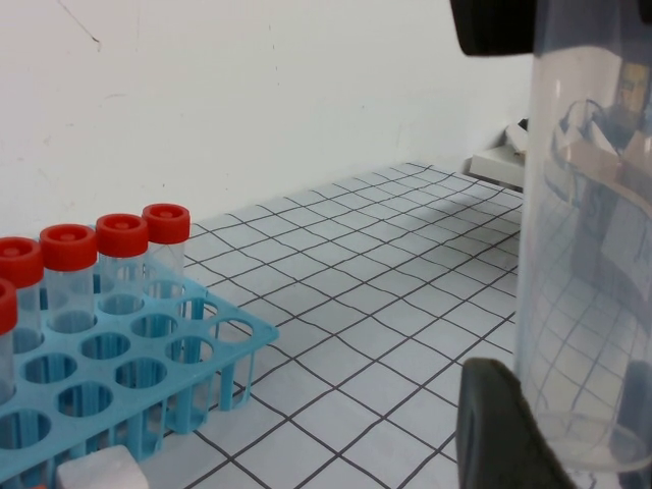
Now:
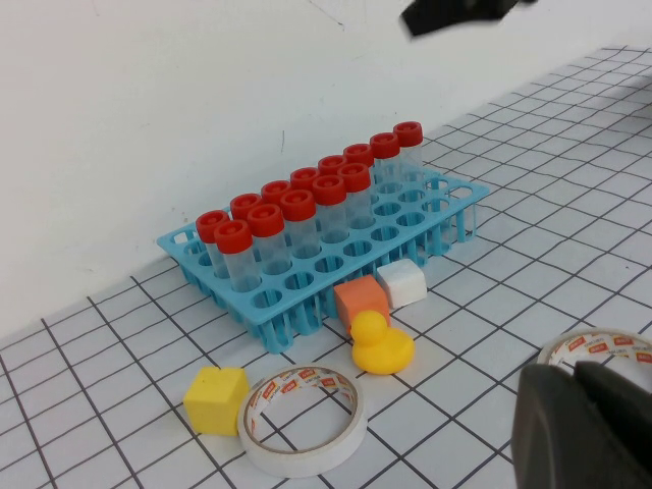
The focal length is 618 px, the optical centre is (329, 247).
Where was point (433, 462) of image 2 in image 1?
out of view
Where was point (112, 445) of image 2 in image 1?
out of view
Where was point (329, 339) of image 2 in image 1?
out of view
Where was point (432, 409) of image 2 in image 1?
out of view
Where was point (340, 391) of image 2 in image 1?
out of view
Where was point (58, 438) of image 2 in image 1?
out of view
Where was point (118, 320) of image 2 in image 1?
out of view
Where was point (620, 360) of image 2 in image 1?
out of view
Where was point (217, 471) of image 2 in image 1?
out of view
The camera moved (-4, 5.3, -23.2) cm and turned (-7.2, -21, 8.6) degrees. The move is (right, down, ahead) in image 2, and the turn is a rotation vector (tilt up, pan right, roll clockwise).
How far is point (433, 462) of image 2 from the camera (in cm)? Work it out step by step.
In image 1: out of view, so can't triangulate
Depth ≈ 40.0 cm
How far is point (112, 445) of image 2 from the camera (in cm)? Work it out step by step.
In image 1: out of view, so can't triangulate
Depth ≈ 45.3 cm
